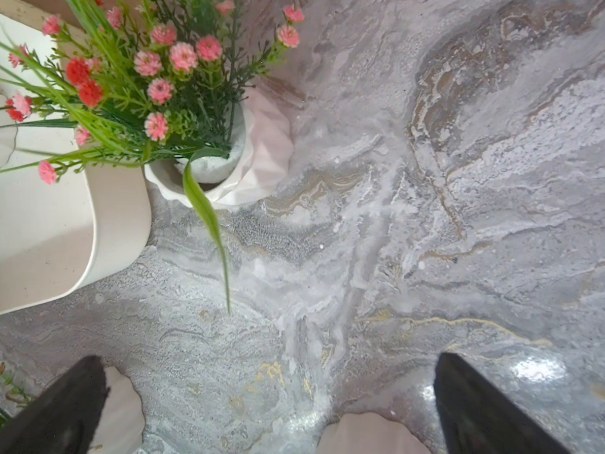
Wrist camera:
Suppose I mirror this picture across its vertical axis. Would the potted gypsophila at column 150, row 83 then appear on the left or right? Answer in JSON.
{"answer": "right"}
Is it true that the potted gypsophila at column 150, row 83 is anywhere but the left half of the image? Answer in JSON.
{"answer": "no"}
